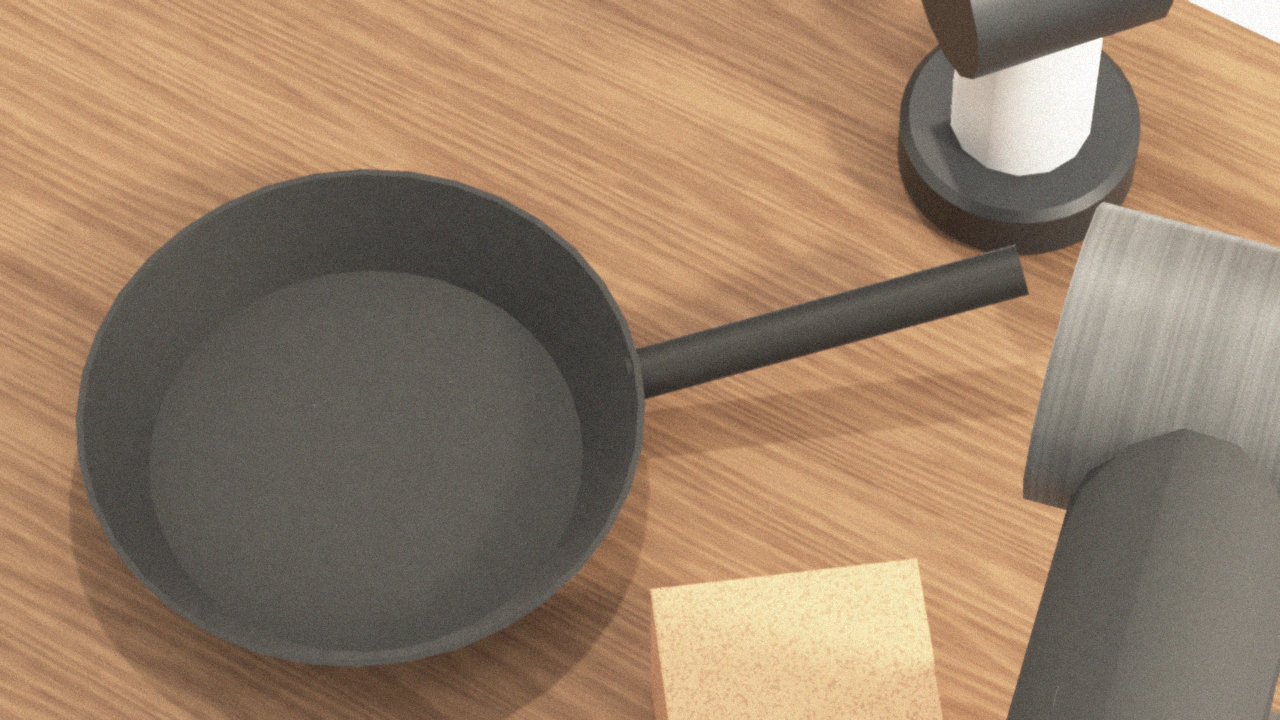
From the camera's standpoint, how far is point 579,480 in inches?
80.92

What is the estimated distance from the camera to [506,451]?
206.3cm

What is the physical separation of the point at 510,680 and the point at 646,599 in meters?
0.068

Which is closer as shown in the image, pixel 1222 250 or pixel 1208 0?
pixel 1222 250

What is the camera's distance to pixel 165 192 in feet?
7.000

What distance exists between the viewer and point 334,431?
206.8cm

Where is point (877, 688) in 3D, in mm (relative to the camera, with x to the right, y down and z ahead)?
(94, 130, 1903)

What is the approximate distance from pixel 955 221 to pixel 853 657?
26.7 centimetres

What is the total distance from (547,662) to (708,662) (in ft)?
0.416

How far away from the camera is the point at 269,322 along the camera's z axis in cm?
209.5

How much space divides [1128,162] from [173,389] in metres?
0.427

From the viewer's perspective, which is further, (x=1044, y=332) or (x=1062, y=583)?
(x=1044, y=332)

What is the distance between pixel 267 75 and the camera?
2164mm

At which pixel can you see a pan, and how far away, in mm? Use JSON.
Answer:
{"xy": [400, 409], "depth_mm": 2073}

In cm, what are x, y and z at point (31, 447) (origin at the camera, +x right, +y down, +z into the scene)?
(-26.2, 3.8, 207.0)

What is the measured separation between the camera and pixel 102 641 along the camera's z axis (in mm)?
2024

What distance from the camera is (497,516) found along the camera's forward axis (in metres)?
2.047
